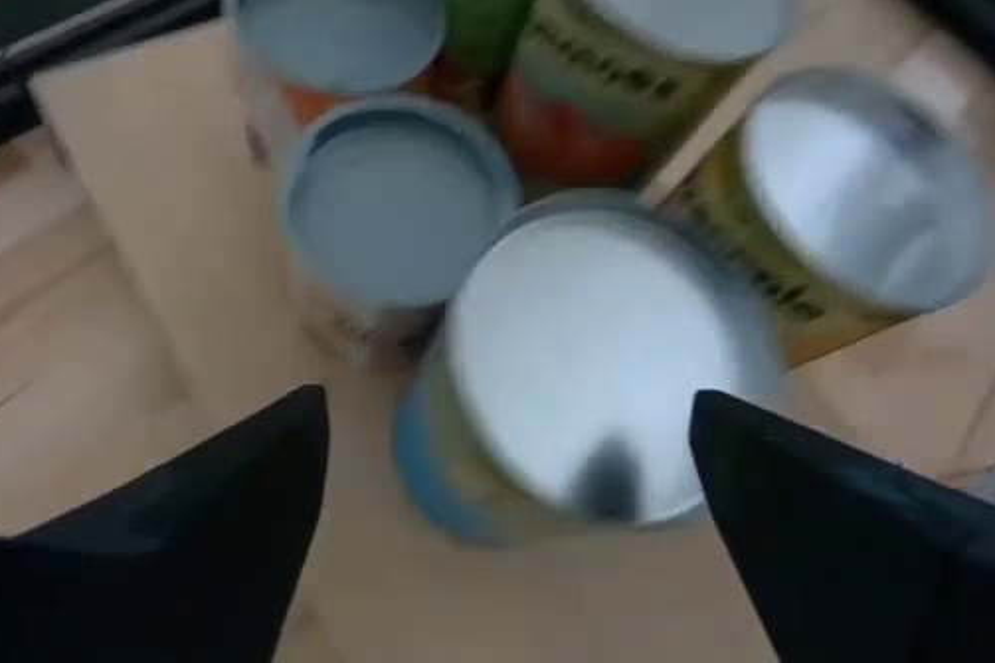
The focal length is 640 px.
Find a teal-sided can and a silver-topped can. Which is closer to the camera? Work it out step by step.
Teal-sided can: pixel (604, 323), depth ~ 12.4 cm
Silver-topped can: pixel (837, 190), depth ~ 15.0 cm
Comparison: 12.4 < 15.0
Closer to the camera: teal-sided can
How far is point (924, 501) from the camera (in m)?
0.067
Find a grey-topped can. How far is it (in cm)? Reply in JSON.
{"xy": [402, 190], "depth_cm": 17.6}
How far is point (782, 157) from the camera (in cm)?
15.0
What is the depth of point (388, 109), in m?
0.178
